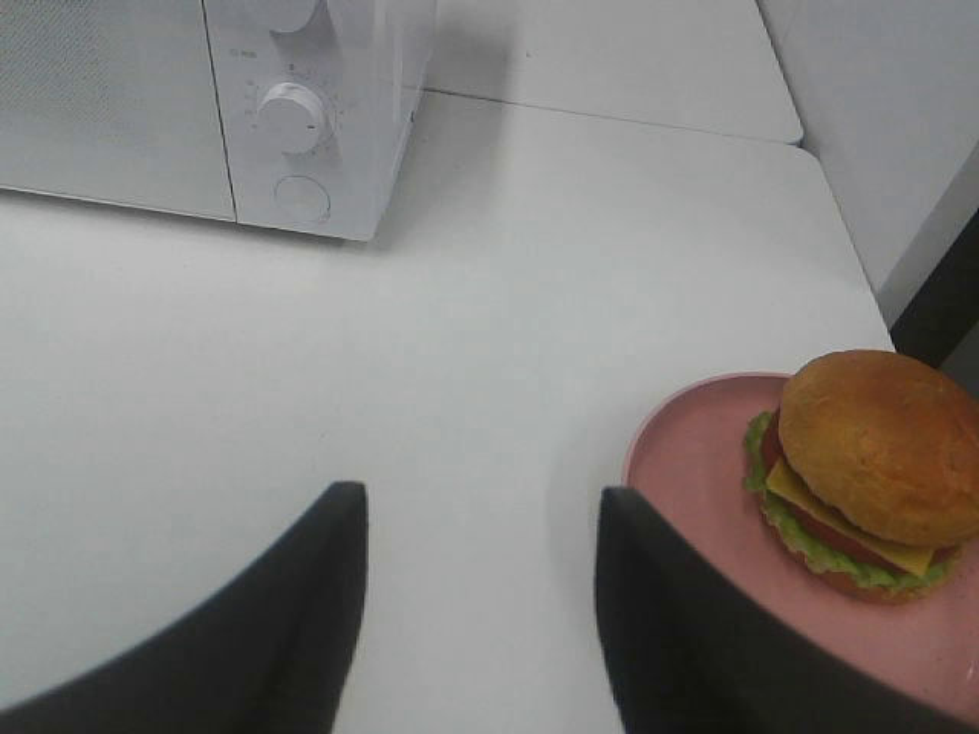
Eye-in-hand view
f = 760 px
I need to move sideways to line up with the burger seen at 880,438, and the move is 0.169 m right.
The axial distance from the jaws to the burger seen at 880,438 is 0.186 m.
The sideways correction needed to align the end effector with the salmon-pink dish seen at 689,459 is 0.111 m right.
